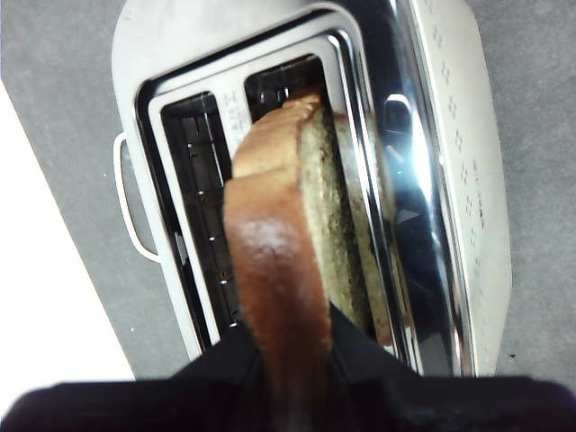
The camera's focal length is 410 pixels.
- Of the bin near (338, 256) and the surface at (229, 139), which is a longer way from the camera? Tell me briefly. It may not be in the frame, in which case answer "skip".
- skip
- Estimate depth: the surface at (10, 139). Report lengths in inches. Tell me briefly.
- Along the camera's viewing axis, the surface at (10, 139) is 22.0 in out.
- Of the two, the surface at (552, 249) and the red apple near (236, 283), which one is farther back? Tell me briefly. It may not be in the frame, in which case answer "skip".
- skip
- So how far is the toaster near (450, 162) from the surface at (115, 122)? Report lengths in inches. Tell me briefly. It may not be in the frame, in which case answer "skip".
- The straight-line distance between the toaster near (450, 162) and the surface at (115, 122) is 17.3 in.
